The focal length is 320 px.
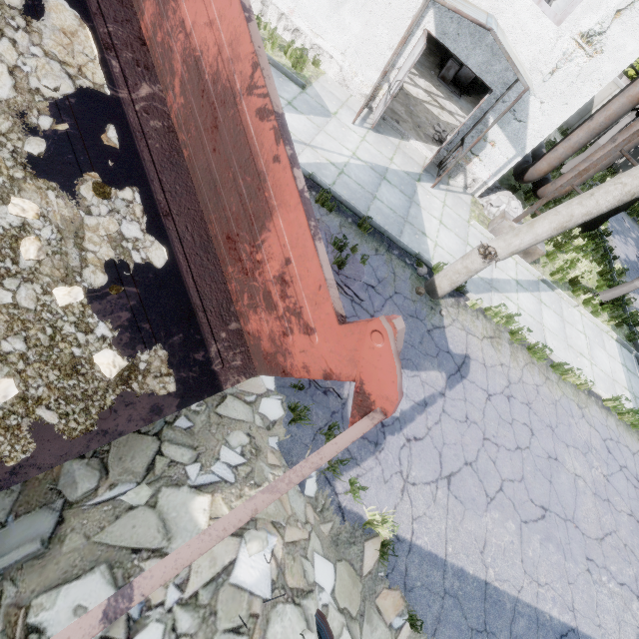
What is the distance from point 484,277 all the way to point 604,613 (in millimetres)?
7006

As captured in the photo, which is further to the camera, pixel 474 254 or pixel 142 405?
pixel 474 254

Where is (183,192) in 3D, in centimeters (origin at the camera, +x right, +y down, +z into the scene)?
(-119, -111, 279)

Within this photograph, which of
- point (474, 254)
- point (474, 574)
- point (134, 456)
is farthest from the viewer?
point (474, 254)

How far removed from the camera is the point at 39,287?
2129 mm

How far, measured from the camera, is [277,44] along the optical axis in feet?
27.8

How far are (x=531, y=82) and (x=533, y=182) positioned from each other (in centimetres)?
458

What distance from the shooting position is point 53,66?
7.57 ft

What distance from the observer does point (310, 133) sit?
781 cm

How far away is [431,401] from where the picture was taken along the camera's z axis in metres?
5.82

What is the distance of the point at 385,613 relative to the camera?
3.89 meters

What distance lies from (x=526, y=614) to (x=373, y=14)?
13.0 meters

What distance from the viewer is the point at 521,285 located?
9.48 meters

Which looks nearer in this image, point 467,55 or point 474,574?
point 474,574

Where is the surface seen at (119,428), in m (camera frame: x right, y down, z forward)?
(-1.46, 0.80, 2.33)

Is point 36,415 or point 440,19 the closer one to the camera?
point 36,415

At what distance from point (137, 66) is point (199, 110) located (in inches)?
34.7

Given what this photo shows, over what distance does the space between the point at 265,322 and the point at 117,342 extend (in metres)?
1.10

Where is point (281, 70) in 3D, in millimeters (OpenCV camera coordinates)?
(-1009, -6536, 8383)

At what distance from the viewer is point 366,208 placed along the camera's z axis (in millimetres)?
7539

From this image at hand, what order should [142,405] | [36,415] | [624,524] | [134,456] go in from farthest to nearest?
[624,524] > [134,456] > [142,405] > [36,415]

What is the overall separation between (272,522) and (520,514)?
16.0 feet

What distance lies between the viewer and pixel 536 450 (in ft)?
21.5
